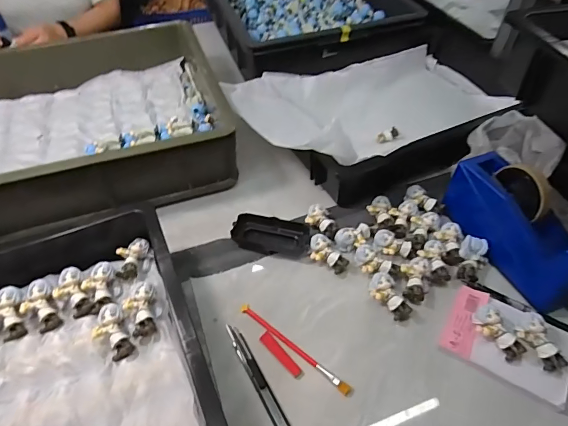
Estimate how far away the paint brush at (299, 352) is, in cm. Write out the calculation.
Edge pixels: (243, 306), (350, 393)
Actual size parallel to the image plane ≈ 16.7 cm
Size in the image = sqrt((350 - 243)^2 + (393 - 306)^2) = 138 px
Focal length ≈ 400 px
Depth = focal length * actual size / size in the image = 400 * 16.7 / 138 = 48.4 cm
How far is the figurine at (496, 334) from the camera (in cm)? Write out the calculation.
Edge pixels: (478, 309), (520, 359)
Actual size parallel to the image plane ≈ 7.6 cm
Size in the image = sqrt((520 - 478)^2 + (359 - 309)^2) = 65 px
Depth = focal length * actual size / size in the image = 400 * 7.6 / 65 = 46.8 cm
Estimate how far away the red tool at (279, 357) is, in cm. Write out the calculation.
Edge pixels: (262, 334), (300, 376)
Actual size parallel to the image plane ≈ 6.8 cm
Size in the image = sqrt((300 - 262)^2 + (376 - 334)^2) = 57 px
Depth = focal length * actual size / size in the image = 400 * 6.8 / 57 = 47.7 cm
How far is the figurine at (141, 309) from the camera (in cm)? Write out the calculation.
Edge pixels: (139, 281), (139, 337)
Actual size parallel to the image plane ≈ 6.6 cm
Size in the image = 337 - 281 = 56 px
Depth = focal length * actual size / size in the image = 400 * 6.6 / 56 = 47.1 cm
